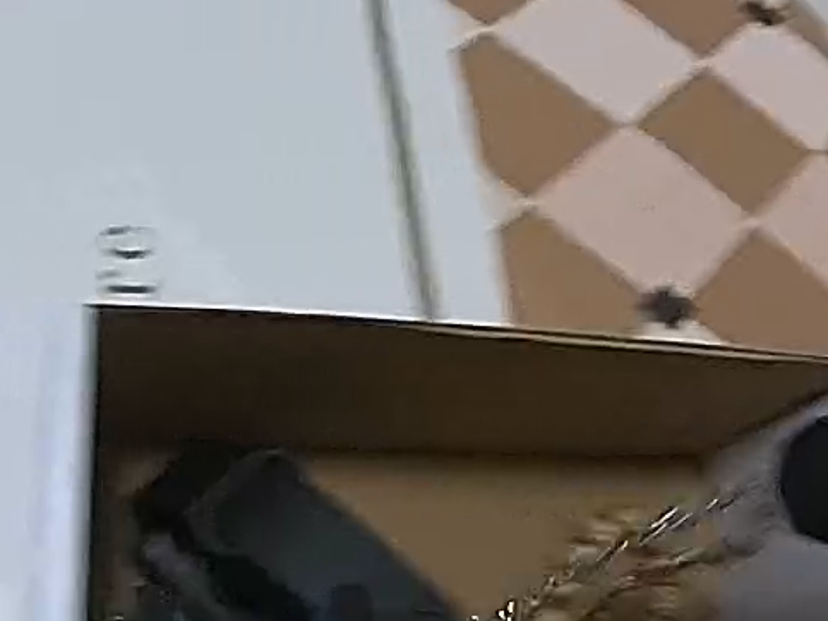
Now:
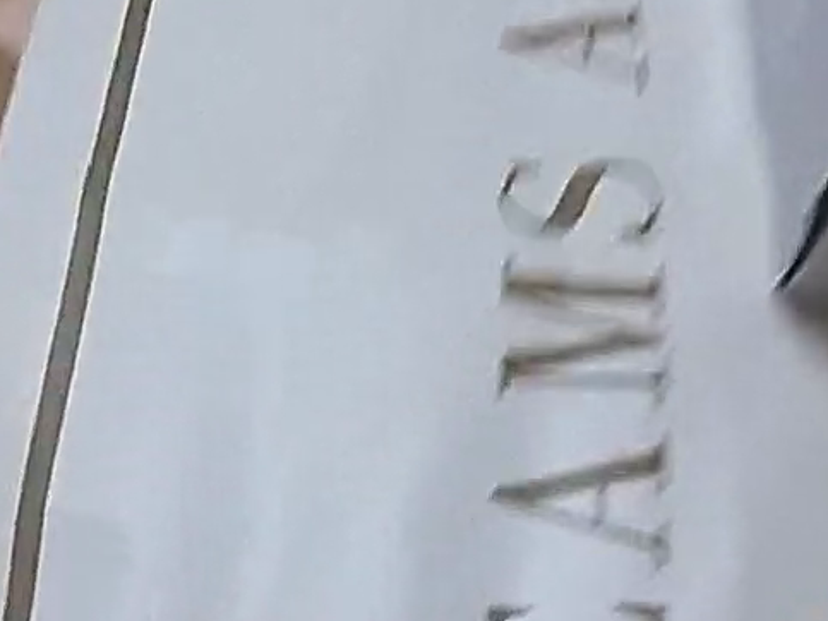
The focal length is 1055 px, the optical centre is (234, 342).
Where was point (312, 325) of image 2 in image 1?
out of view
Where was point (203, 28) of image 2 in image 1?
out of view
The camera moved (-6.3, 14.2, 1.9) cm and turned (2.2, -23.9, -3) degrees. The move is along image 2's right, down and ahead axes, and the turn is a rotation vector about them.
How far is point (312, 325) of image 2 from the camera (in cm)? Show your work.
Match in image 1: out of view, so can't triangulate
Depth ≈ 17.5 cm
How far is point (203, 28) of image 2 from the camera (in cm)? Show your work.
Match in image 1: out of view, so can't triangulate
Depth ≈ 20.4 cm
